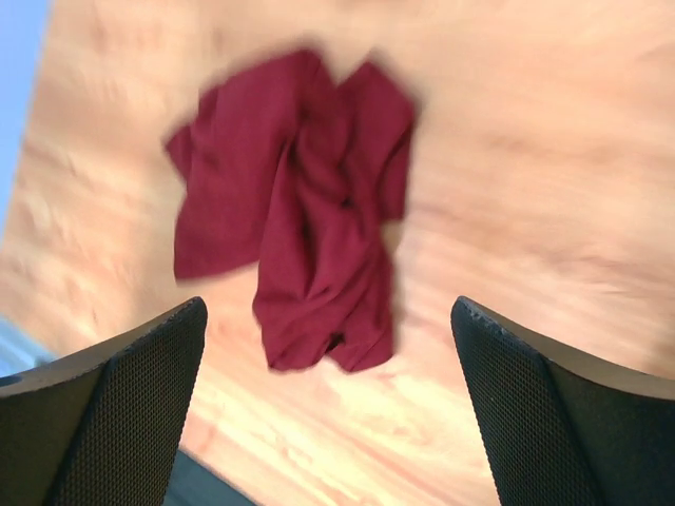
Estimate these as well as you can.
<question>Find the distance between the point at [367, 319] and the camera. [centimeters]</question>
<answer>36.4</answer>
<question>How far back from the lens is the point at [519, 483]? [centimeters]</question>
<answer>9.8</answer>
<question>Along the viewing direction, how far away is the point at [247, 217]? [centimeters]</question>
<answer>38.6</answer>
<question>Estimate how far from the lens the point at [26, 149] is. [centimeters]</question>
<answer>57.6</answer>
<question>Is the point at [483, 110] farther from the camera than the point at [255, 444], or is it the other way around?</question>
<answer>point at [255, 444]</answer>
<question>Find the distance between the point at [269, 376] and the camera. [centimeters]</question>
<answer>44.1</answer>
